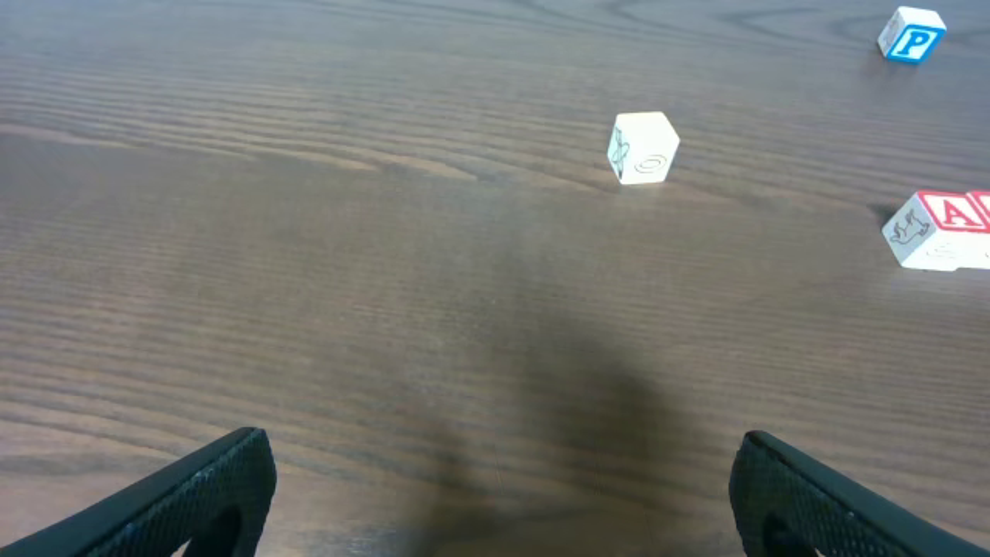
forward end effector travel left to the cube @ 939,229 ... 0.168 m
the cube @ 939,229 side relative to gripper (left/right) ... right
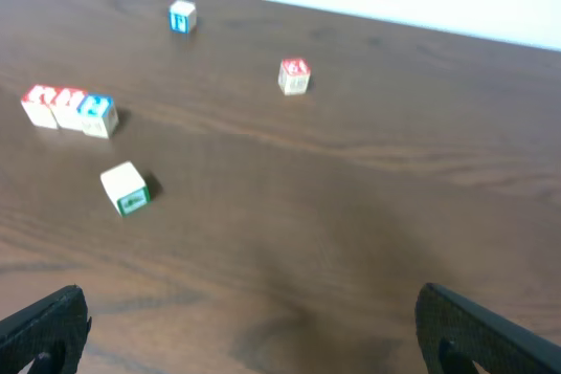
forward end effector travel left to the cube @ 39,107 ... 0.282 m
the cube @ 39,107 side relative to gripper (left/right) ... left
